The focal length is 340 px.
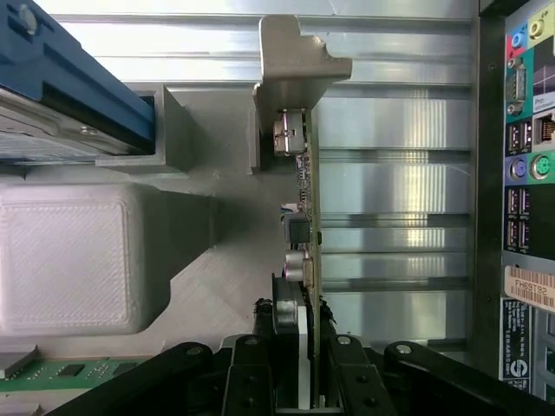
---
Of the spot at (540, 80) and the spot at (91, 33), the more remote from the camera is the spot at (91, 33).
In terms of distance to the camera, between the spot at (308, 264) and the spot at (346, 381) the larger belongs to the spot at (308, 264).
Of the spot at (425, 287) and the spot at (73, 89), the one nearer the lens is the spot at (73, 89).
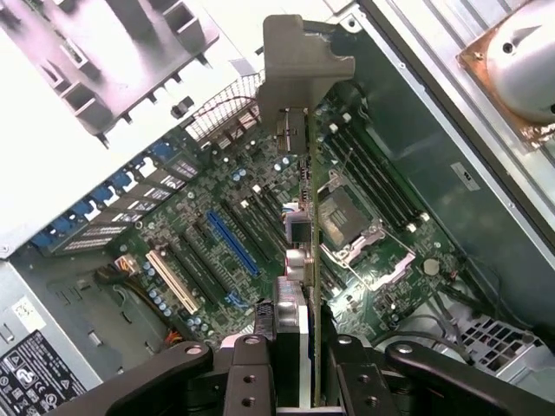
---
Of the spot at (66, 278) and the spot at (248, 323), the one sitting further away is the spot at (248, 323).
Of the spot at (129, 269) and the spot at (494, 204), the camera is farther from the spot at (129, 269).
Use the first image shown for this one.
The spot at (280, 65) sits 9.5 centimetres from the camera.
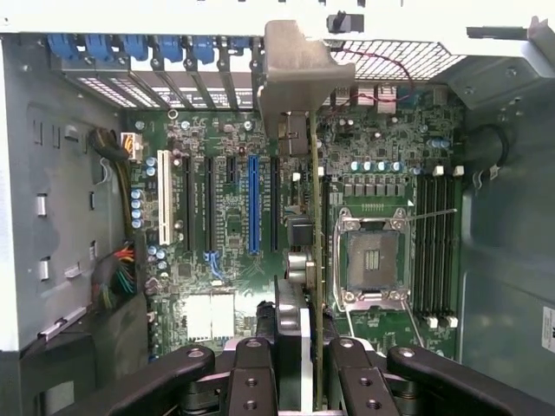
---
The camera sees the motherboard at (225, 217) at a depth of 32.6 centimetres.
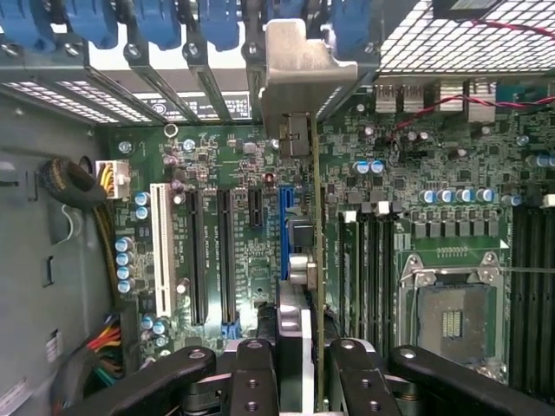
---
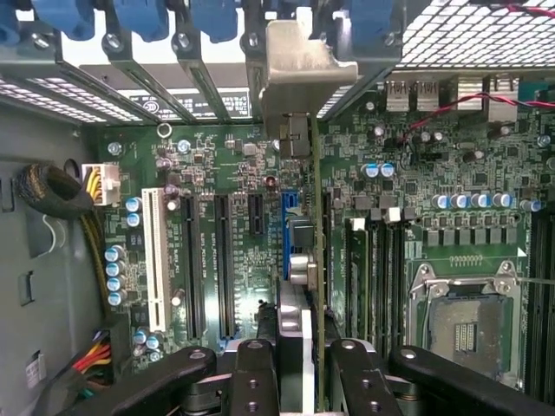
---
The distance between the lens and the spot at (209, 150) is 21.0 centimetres.
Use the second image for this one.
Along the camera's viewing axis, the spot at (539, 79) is 38.5 centimetres out.
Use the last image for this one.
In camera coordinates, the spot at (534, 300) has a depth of 22.3 centimetres.
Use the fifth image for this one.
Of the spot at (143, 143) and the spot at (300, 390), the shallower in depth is the spot at (300, 390).
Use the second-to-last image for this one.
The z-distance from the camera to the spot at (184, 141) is 22.6 centimetres.
